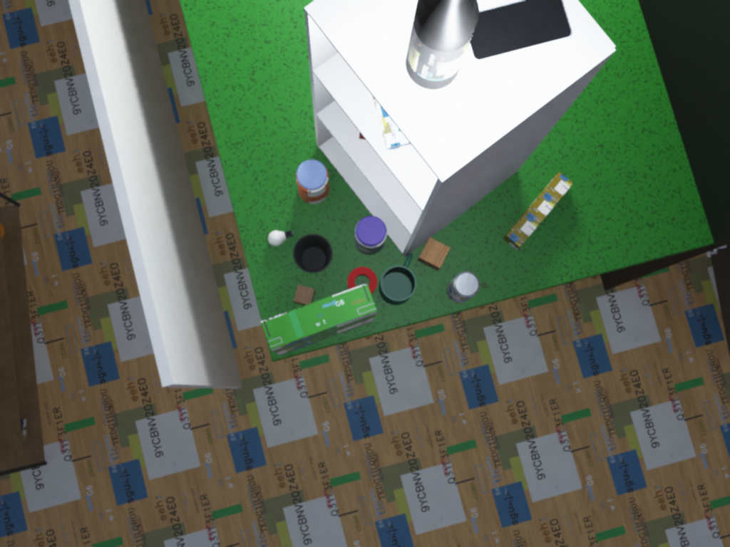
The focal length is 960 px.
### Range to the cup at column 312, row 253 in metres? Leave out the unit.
2.05

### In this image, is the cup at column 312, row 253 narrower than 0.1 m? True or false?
true

